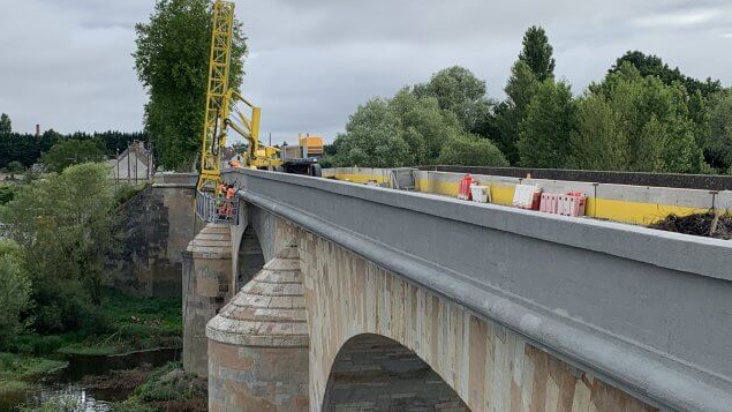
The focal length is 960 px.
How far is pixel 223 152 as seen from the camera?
4227cm

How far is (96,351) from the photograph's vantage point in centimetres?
3916

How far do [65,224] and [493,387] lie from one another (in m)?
42.0

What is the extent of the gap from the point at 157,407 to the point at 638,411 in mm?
27433

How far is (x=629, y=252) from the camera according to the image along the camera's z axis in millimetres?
3979

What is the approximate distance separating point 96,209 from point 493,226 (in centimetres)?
4336

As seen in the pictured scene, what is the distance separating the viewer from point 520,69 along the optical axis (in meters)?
54.7

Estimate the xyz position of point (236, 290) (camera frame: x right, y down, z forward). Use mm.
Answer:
(-4002, 2609, 29865)

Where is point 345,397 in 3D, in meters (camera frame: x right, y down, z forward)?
(-0.29, 2.71, 13.61)

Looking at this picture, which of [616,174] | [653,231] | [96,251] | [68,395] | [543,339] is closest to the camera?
[653,231]

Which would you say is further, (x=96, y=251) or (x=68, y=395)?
(x=96, y=251)

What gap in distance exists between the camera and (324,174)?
115ft

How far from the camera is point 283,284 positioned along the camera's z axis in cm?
1583

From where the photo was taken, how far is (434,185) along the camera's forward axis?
19.9 metres

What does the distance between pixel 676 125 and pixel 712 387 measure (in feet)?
117

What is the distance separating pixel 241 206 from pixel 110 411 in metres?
8.52

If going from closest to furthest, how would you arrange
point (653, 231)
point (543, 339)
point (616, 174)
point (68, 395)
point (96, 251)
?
point (653, 231), point (543, 339), point (616, 174), point (68, 395), point (96, 251)

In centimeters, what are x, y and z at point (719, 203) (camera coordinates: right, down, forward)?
(263, -2, 712)

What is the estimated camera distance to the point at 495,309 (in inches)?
215

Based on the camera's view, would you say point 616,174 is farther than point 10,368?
No

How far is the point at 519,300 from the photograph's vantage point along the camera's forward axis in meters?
5.27

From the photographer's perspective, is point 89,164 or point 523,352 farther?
point 89,164

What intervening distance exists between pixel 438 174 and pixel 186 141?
115 ft
